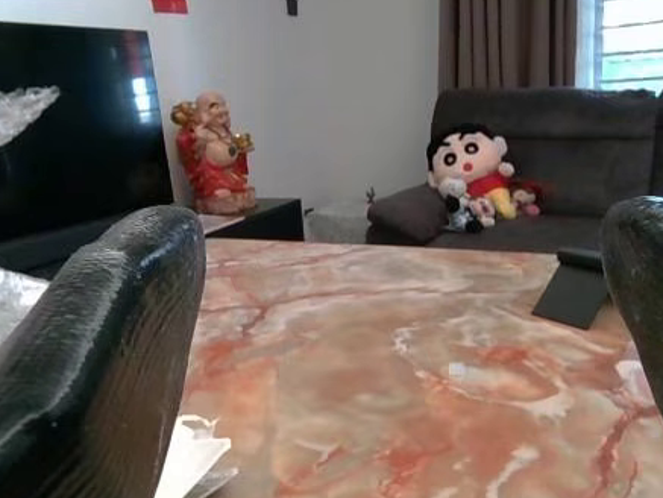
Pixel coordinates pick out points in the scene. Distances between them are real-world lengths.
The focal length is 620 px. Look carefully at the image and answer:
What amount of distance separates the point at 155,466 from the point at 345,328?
58.0 centimetres

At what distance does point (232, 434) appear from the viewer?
1.535 ft

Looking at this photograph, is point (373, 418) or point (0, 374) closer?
point (0, 374)

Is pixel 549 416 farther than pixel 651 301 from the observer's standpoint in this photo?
Yes

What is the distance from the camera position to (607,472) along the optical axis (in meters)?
0.388

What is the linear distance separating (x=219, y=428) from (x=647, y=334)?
0.433 m

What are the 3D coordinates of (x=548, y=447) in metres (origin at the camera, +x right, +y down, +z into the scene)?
(0.148, 0.135, 0.419)

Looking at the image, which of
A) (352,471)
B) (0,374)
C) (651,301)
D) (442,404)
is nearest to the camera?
(0,374)

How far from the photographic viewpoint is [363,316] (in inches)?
26.84

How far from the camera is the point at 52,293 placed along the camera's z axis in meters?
0.066

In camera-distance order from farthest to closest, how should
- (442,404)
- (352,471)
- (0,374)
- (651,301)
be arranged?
1. (442,404)
2. (352,471)
3. (651,301)
4. (0,374)

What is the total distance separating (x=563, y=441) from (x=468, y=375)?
0.115m

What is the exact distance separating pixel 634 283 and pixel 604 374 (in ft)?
1.542

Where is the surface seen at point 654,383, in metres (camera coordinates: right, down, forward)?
(0.048, 0.020, 0.091)

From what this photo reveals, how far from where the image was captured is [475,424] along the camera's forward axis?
0.453 metres

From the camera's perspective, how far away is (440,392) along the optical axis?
50.5 cm

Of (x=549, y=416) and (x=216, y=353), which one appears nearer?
(x=549, y=416)

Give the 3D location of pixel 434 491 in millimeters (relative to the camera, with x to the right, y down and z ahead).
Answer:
(64, 152, 384)

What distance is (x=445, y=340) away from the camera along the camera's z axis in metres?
0.600

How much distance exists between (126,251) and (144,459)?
0.025 m

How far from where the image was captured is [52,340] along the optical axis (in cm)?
6.0

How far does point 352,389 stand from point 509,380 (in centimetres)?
13.1

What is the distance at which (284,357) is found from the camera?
598mm
